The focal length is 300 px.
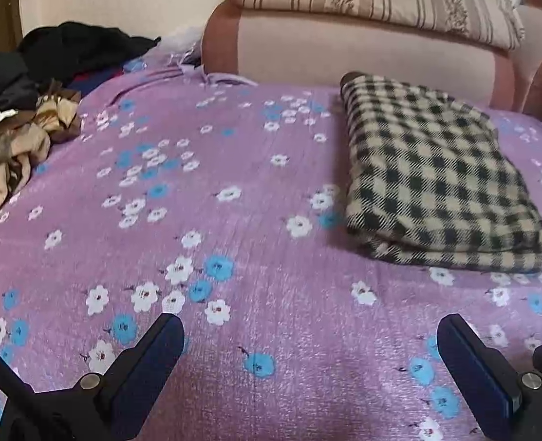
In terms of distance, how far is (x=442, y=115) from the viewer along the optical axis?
31.5 centimetres

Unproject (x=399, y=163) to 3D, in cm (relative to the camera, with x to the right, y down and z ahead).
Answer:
(11.5, -5.3, 25.3)

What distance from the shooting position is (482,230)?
0.214 metres

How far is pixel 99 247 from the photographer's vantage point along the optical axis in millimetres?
256

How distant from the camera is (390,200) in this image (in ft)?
0.778

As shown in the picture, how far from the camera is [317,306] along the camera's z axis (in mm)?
207

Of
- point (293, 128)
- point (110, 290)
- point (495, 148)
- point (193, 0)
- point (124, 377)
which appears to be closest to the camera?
point (124, 377)

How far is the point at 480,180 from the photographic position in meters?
0.247

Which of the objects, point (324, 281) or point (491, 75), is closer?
point (324, 281)

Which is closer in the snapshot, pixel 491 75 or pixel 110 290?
pixel 110 290

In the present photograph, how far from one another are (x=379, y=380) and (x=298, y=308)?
76 millimetres

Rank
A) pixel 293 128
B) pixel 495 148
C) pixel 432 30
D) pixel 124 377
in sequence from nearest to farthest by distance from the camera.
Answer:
pixel 124 377, pixel 495 148, pixel 293 128, pixel 432 30

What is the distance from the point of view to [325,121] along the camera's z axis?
0.438 m

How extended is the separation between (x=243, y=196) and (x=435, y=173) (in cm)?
19.1

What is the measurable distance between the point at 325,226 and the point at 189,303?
0.136 m

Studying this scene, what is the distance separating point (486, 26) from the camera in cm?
46.8

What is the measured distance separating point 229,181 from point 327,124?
0.632 feet

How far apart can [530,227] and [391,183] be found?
0.147m

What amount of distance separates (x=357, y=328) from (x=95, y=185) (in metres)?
0.336

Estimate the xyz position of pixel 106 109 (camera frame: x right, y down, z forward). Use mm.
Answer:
(-321, -210, 487)

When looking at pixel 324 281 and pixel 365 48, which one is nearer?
pixel 324 281

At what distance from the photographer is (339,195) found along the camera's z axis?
0.302m

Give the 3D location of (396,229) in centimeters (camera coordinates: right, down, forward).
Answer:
(9.5, 0.6, 21.6)
